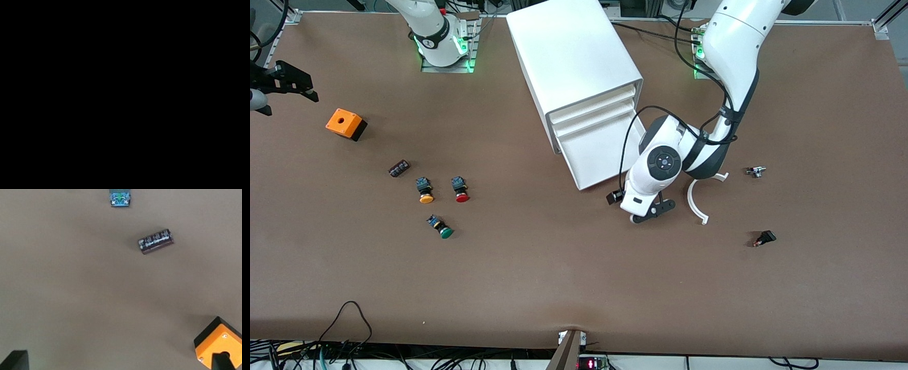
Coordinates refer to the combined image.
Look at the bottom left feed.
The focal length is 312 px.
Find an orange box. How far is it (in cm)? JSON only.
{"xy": [222, 344], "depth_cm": 57.8}
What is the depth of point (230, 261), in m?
0.602
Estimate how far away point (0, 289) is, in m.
0.637
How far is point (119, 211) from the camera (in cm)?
58.4
